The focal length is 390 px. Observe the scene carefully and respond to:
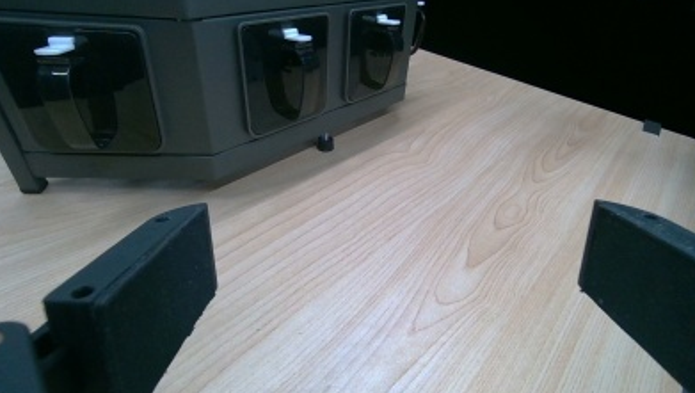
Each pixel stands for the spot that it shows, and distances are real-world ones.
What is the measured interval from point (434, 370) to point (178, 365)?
13.5cm

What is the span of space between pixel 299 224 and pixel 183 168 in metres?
0.098

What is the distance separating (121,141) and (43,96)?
0.055 m

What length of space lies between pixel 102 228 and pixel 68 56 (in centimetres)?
11.8

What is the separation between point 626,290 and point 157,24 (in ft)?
0.878

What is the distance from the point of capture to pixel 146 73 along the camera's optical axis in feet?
0.825

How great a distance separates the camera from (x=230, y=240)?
0.280 metres

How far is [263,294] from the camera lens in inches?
9.61

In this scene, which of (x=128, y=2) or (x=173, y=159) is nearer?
(x=128, y=2)

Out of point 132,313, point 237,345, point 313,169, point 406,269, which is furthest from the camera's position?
point 313,169

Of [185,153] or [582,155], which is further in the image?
[582,155]

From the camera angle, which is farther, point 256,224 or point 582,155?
point 582,155

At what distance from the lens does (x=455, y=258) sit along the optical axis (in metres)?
0.284

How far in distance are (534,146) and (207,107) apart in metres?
0.368

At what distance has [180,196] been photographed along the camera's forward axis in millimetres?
318

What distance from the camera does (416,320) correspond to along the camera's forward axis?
23.7 centimetres

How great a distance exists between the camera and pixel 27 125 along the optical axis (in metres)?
0.265

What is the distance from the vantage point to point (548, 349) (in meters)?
0.227

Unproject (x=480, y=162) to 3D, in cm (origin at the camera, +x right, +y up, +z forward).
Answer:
(14.2, 3.6, 40.8)

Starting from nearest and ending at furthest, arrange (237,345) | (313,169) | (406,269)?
1. (237,345)
2. (406,269)
3. (313,169)

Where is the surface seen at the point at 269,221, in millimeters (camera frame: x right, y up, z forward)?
(-60, -19, 301)

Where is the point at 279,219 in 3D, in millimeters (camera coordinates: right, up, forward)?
(-53, -18, 304)

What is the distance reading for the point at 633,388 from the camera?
0.694 feet
